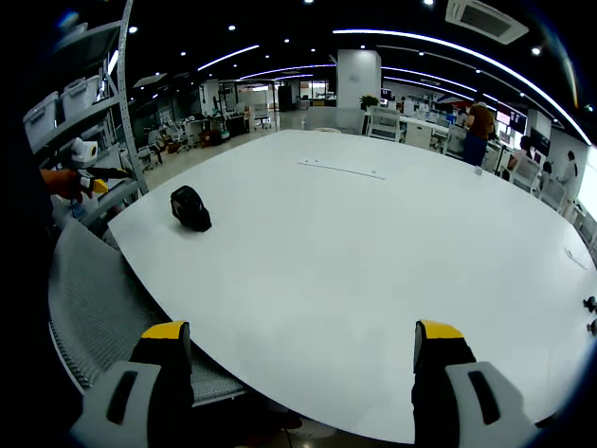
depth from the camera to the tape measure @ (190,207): 36 centimetres
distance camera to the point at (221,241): 36 centimetres
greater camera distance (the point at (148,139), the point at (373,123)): the point at (148,139)
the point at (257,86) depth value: 548 centimetres
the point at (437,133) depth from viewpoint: 263 centimetres
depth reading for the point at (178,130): 453 centimetres
